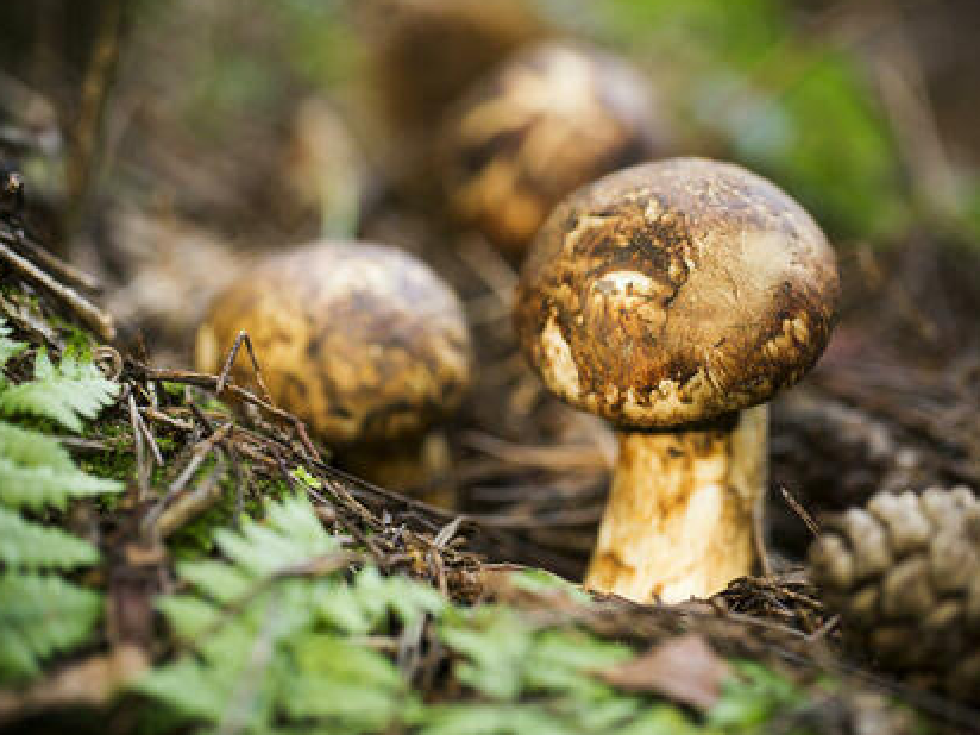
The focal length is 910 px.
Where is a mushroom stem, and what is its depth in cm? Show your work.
Position in the image: (681, 510)
Opposite edges: (619, 593), (762, 405)
Apparent span = √((762 - 619)² + (593 - 405)²) = 236 px
Actual span ≈ 5.7 cm
Distance = focal length · actual span / apparent span = 910 · 5.7 / 236 = 22.0 cm
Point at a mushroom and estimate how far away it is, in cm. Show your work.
Position in the image: (676, 355)
Opposite edges: (671, 598), (681, 160)
Apparent span = √((681 - 671)² + (598 - 160)²) = 438 px
Actual span ≈ 9.1 cm
Distance = focal length · actual span / apparent span = 910 · 9.1 / 438 = 18.9 cm
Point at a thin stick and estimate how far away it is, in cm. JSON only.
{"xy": [58, 291], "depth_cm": 19.7}
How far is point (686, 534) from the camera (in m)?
0.219
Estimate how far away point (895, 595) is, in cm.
14.2
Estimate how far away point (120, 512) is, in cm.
14.9
